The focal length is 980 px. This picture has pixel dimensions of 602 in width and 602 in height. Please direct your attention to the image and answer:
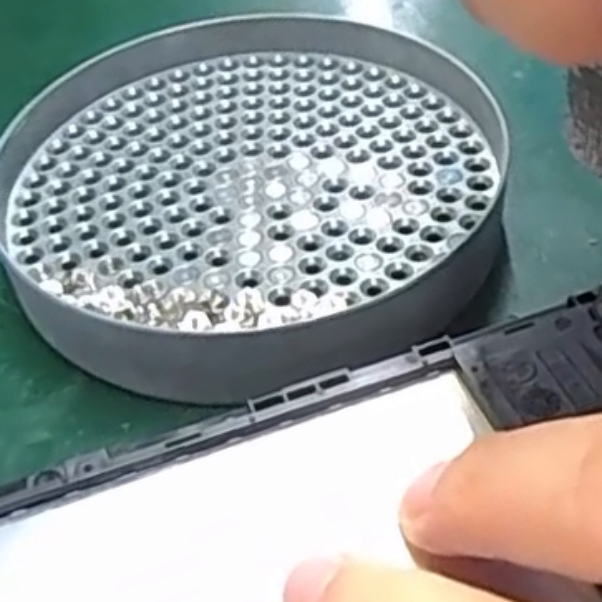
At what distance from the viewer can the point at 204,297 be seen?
19.9 centimetres

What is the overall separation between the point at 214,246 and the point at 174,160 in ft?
0.11

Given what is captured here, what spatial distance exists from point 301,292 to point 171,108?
3.05 inches

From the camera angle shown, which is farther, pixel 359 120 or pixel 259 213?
pixel 359 120

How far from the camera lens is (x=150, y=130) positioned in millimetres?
243

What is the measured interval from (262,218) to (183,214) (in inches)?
0.72

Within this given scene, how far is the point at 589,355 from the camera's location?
6.24 inches

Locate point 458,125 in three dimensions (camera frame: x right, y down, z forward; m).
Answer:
(0.038, -0.042, 0.234)

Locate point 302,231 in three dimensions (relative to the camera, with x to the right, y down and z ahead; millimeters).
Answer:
(0, -15, 212)

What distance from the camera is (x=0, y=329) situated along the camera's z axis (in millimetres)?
213

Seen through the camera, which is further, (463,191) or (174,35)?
(174,35)

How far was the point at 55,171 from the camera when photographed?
23.4 cm

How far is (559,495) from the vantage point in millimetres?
106

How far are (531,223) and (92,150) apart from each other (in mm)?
106

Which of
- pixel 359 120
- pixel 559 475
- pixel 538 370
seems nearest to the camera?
pixel 559 475

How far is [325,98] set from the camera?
247mm

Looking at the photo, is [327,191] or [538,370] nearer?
[538,370]

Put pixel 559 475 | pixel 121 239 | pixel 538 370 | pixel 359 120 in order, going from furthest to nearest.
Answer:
1. pixel 359 120
2. pixel 121 239
3. pixel 538 370
4. pixel 559 475

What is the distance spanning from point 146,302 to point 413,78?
9.6 cm

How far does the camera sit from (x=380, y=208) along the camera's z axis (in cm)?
21.4

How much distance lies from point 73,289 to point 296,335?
5.3cm

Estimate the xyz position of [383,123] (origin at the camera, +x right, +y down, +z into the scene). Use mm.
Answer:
(20, -43, 237)

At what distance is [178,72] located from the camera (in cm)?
26.0
